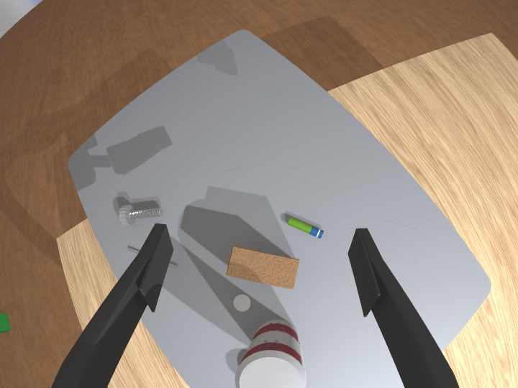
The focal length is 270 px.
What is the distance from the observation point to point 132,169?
1.215ft

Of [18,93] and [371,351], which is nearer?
[371,351]

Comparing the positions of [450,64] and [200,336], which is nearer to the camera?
[200,336]

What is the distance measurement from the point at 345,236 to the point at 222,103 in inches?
10.15

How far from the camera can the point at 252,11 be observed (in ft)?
4.75

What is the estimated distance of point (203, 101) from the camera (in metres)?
0.39

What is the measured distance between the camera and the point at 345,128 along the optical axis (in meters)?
0.35

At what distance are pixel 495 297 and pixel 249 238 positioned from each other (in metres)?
0.37

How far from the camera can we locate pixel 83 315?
1.034 ft

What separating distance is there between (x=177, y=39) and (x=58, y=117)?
0.96 meters

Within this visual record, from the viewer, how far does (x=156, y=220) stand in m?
0.34

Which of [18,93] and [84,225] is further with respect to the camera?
[18,93]

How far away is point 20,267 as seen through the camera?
1.12 m

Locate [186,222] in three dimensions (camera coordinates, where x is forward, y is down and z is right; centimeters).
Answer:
(33.9, 3.7, -9.5)

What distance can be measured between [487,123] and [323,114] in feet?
1.00

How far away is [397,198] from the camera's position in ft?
1.05

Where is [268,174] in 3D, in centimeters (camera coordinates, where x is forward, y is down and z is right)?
(34.6, -2.6, 1.2)

